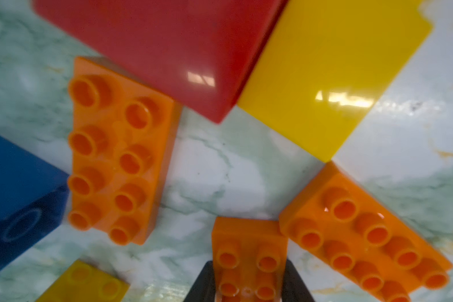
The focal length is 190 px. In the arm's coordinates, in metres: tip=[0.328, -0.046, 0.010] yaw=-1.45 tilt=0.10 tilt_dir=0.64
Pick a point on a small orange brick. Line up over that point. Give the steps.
Small orange brick: at (247, 283)
Spot straight below the gripper: (244, 270)
Gap right in the picture ~ 0.001 m
Gap up in the picture ~ 0.004 m
Picture right, in the arm's axes = (cos(yaw), sin(yaw)) = (cos(-1.45), sin(-1.45)) = (0.121, -0.993)
Picture up, in the arm's axes = (-sin(yaw), cos(yaw)) = (0.993, 0.121)
Move = gap right * picture right + gap up * picture up = 0.001 * (0.121, -0.993) + 0.004 * (0.993, 0.121) = (0.004, -0.001) m
New position = tip + move = (0.328, -0.046) + (0.004, -0.001) = (0.332, -0.047) m
Distance to move = sqrt(0.004**2 + (-0.001)**2) = 0.004 m
Lined up already (within 0.02 m)? 0.004 < 0.02, so yes
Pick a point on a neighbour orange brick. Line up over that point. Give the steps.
Neighbour orange brick: at (362, 238)
Spot straight below the gripper: (244, 270)
Gap right in the picture ~ 0.044 m
Gap up in the picture ~ 0.030 m
Picture right, in the arm's axes = (cos(yaw), sin(yaw)) = (cos(-1.45), sin(-1.45)) = (0.121, -0.993)
Picture up, in the arm's axes = (-sin(yaw), cos(yaw)) = (0.993, 0.121)
Move = gap right * picture right + gap up * picture up = 0.044 * (0.121, -0.993) + 0.030 * (0.993, 0.121) = (0.035, -0.040) m
New position = tip + move = (0.328, -0.046) + (0.035, -0.040) = (0.363, -0.086) m
Distance to move = sqrt(0.035**2 + (-0.040)**2) = 0.053 m
Lined up already (within 0.02 m)? 0.053 >= 0.02, so no
